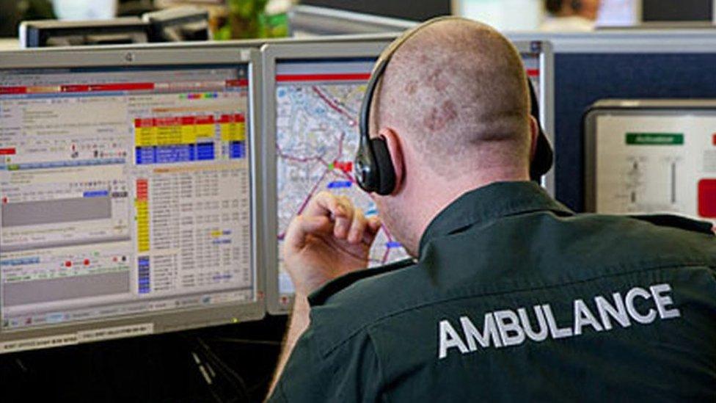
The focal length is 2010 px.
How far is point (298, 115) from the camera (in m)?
2.530
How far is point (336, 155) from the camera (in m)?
2.553
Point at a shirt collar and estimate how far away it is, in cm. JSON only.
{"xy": [490, 208], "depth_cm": 201.3}
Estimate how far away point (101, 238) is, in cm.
242.0
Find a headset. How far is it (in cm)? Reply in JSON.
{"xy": [377, 147], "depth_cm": 209.1}
